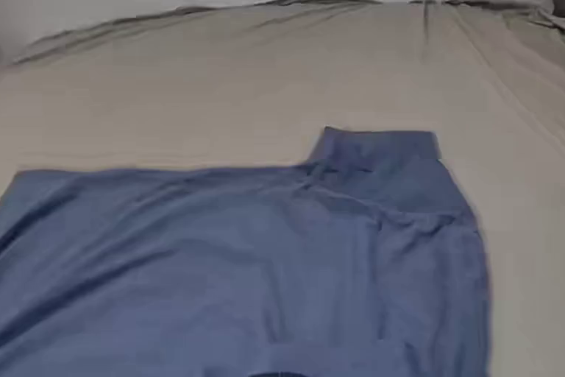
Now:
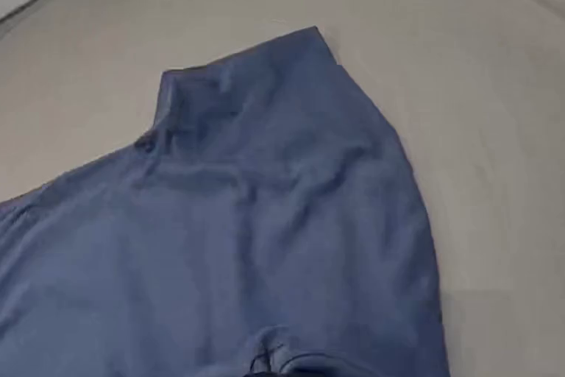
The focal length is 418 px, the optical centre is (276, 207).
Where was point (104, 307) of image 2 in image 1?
[259, 261]
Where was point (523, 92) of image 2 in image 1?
[555, 211]
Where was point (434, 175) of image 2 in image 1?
[493, 242]
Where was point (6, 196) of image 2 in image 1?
[157, 164]
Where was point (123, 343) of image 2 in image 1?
[275, 286]
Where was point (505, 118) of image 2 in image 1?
[541, 222]
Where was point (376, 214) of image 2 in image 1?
[457, 253]
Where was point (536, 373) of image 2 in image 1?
[537, 355]
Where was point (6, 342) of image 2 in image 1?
[155, 266]
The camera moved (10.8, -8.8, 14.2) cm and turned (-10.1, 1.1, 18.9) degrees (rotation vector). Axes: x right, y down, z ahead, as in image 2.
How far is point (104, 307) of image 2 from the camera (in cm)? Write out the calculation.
Match in image 1: (259, 261)
Lens distortion: too large to triangulate
Depth ≈ 28.6 cm
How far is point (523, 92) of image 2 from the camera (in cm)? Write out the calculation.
Match in image 1: (555, 211)
Lens distortion: too large to triangulate
Depth ≈ 27.4 cm
